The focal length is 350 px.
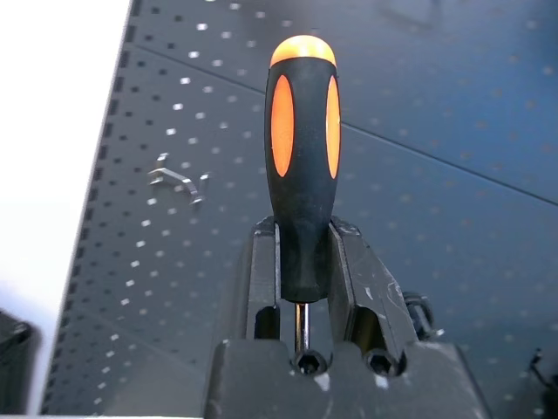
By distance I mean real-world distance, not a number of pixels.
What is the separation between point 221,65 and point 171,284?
8.49 inches

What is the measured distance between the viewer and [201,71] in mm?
308

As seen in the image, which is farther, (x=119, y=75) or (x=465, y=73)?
(x=119, y=75)

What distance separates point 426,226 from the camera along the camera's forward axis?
0.281 metres

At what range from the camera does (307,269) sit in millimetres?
115

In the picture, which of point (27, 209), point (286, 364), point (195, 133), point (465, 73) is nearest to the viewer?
point (286, 364)

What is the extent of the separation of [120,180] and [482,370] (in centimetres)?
37.5

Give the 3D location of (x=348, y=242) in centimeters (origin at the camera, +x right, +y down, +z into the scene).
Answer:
(2.1, 1.0, 10.5)

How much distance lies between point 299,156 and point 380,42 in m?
0.209

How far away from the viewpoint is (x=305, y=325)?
0.116 meters

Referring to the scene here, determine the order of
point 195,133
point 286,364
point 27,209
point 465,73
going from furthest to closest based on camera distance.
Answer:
point 27,209 > point 195,133 > point 465,73 > point 286,364

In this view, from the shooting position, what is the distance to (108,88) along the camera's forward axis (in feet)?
1.213

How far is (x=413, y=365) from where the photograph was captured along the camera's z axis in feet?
0.204

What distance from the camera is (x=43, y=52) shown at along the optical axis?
1.281 feet

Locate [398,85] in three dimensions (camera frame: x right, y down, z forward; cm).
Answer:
(9.4, -9.8, 27.0)

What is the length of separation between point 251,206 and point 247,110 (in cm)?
8.5

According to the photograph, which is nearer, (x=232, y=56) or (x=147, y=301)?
(x=232, y=56)

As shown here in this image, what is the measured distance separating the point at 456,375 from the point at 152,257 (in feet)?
1.089

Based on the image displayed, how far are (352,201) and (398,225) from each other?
0.139ft

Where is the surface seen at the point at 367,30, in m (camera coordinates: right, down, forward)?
(0.070, -0.141, 0.270)

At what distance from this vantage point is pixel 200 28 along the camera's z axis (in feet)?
0.994

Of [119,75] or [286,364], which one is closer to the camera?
[286,364]

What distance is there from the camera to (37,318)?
0.595 m
